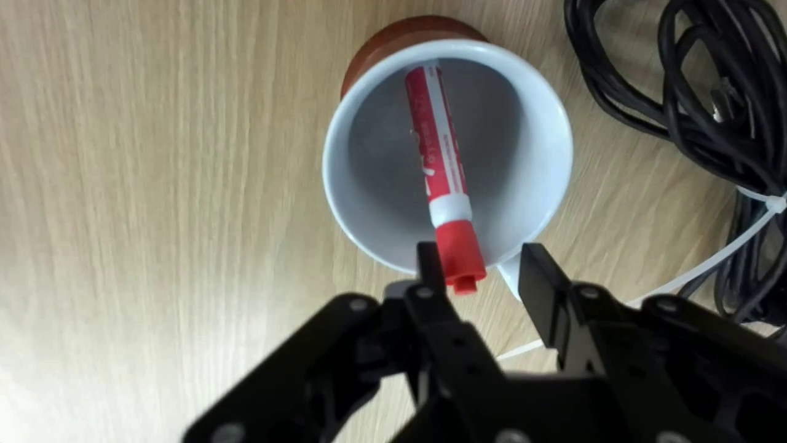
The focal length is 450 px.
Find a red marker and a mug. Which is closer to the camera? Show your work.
Red marker: pixel (449, 153), depth ≈ 18.9 cm
Mug: pixel (556, 153), depth ≈ 16.5 cm
Compare the depths: 16.5 < 18.9
Closer: mug
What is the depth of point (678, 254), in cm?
30.2
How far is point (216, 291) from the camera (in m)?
0.31
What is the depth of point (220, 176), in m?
0.27
